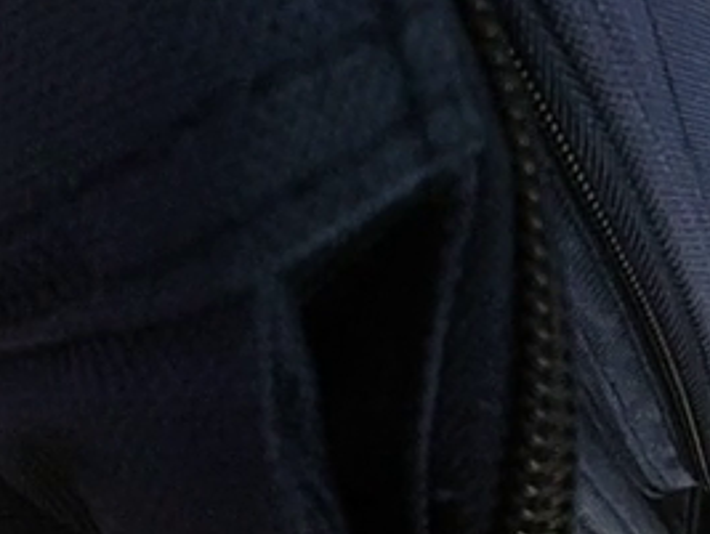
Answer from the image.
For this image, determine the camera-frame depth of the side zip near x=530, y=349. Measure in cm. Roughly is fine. 7 centimeters
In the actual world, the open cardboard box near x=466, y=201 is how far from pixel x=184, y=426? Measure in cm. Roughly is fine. This photo doesn't show any open cardboard box.
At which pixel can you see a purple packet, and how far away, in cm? I'd need a view that shows the purple packet, and this one doesn't.
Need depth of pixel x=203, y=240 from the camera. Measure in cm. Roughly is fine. 7 centimeters
